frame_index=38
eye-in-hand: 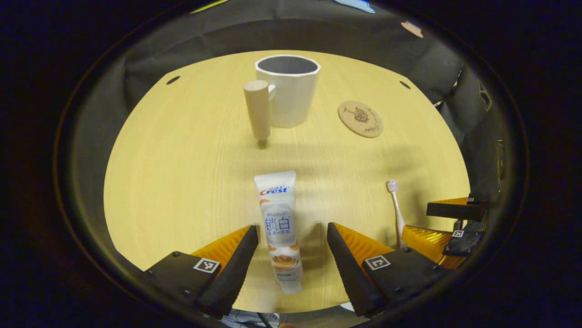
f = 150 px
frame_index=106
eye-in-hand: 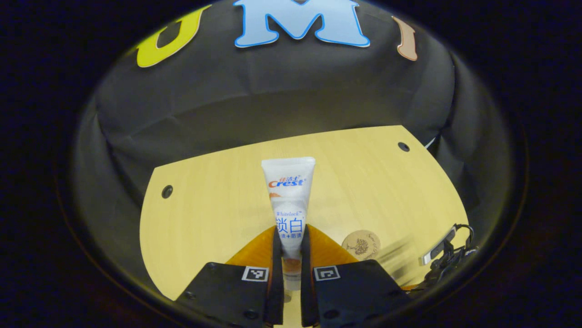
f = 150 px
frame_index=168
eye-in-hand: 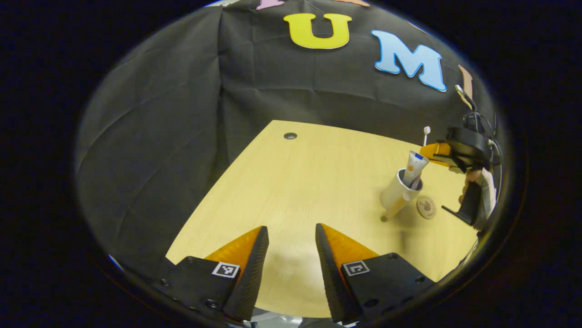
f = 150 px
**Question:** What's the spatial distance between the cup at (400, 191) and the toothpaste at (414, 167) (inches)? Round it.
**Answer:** 3

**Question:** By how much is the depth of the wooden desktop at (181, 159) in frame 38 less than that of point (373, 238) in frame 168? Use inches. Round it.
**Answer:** 3

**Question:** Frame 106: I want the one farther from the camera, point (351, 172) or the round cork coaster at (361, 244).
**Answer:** point (351, 172)

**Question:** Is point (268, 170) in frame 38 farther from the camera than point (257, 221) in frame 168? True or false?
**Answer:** False.

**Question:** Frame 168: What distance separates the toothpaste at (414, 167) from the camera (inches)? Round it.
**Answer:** 9

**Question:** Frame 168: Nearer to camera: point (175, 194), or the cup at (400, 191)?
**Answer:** cup at (400, 191)

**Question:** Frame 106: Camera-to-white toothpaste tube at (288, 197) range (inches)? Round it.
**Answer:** 5

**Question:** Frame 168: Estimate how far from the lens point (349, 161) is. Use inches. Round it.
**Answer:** 19

